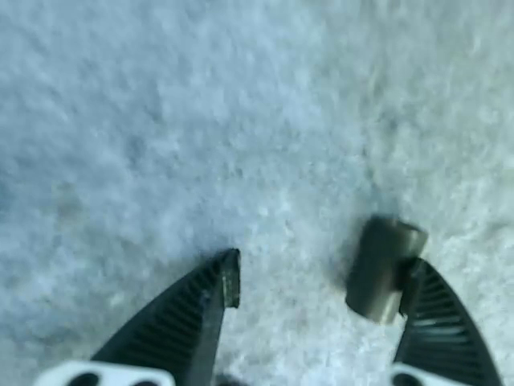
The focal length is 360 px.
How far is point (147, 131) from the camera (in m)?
0.106
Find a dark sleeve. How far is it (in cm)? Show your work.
Pixel: (384, 269)
Edges: (363, 316), (400, 220)
Size in pixels = sqrt((400 - 363)^2 + (316 - 220)^2) = 103 px
Real size: about 3.5 cm
Distance = focal length * real size / size in pixels = 360 * 3.5 / 103 = 12.2 cm
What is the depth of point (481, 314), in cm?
15.1
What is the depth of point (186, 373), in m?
0.075
